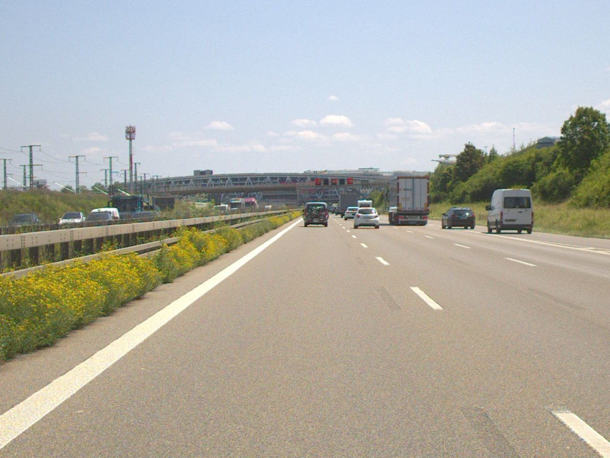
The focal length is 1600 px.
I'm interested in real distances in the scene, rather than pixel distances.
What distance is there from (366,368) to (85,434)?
4.63 metres

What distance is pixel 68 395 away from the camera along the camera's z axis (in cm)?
1240

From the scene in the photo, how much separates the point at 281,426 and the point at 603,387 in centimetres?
348

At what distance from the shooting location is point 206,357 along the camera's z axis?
50.8 ft

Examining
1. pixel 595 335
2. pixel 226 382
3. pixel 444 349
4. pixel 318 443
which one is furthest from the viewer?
pixel 595 335

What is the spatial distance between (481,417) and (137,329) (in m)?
8.08

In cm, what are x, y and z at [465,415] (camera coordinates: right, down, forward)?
(114, 132, 1133)

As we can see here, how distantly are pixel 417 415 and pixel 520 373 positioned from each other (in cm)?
290

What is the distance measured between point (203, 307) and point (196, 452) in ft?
43.0

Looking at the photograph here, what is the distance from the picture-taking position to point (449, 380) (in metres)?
13.5

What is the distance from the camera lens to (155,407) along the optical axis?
11567 millimetres

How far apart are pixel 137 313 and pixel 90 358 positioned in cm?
612

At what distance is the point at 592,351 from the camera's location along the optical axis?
16154 millimetres

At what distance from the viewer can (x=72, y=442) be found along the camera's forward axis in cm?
995

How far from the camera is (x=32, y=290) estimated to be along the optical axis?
17.0 metres

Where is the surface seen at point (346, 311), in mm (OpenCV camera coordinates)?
(563, 1124, 21828)

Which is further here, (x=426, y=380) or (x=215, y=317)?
(x=215, y=317)

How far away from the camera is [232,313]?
21524 millimetres

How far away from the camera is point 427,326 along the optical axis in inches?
764

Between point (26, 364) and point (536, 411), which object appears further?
point (26, 364)

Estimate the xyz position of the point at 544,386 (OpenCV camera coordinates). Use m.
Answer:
(1.97, 1.29, 13.10)

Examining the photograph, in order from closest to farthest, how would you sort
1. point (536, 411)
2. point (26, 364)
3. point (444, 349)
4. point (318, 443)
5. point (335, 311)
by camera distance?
point (318, 443) → point (536, 411) → point (26, 364) → point (444, 349) → point (335, 311)
